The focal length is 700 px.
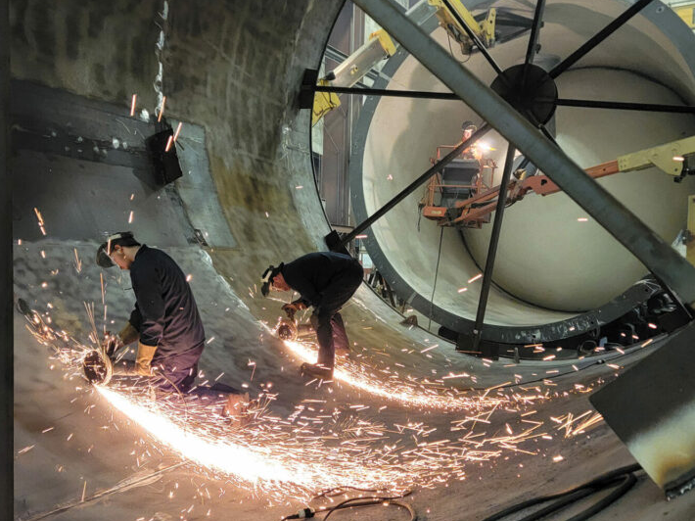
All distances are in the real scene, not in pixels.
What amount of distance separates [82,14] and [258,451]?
2491mm

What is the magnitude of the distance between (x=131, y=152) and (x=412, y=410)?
7.15 feet

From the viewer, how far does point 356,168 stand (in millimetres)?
6408

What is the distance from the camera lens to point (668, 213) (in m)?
7.28

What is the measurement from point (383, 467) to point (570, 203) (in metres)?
5.59

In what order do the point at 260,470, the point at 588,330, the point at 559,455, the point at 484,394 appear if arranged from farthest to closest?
the point at 588,330 → the point at 484,394 → the point at 260,470 → the point at 559,455

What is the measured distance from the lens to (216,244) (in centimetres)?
431

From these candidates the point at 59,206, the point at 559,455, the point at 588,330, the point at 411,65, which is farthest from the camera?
the point at 411,65

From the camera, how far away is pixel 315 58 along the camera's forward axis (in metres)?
5.44

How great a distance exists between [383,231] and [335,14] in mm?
2059

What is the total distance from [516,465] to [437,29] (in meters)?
5.45

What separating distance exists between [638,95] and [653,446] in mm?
6838

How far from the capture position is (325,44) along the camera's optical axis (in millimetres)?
5505

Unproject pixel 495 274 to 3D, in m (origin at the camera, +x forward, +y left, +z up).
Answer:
(8.11, -1.69, -0.17)

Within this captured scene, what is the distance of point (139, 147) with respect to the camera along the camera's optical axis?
410cm

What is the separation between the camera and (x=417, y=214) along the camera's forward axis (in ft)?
25.3

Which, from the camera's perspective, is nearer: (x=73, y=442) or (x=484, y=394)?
(x=73, y=442)

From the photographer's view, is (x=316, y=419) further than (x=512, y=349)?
No

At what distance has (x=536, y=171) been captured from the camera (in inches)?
288

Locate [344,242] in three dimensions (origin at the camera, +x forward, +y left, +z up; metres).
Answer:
(4.99, 0.03, 0.13)

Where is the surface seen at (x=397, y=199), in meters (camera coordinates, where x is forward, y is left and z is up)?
(4.68, -0.33, 0.40)

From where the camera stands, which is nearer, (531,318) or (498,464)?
(498,464)

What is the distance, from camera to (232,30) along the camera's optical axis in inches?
182
